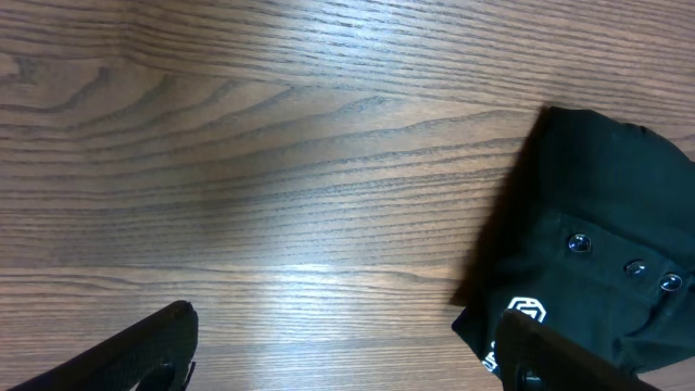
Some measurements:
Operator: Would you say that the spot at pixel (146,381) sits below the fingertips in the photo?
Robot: Yes.
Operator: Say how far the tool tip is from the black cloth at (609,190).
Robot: 18.9 cm.
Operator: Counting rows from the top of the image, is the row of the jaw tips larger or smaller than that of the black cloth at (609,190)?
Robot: Larger.
